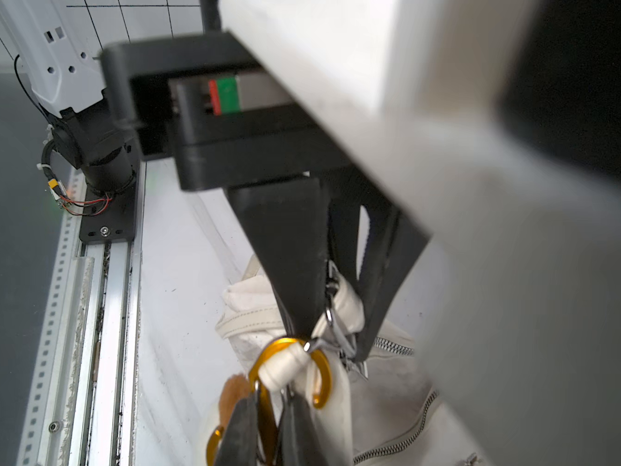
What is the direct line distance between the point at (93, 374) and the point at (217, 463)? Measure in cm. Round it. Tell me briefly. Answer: About 36 cm.
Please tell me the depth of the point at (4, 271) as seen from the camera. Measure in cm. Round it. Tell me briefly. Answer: 34 cm or so.
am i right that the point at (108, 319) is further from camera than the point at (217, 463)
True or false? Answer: true
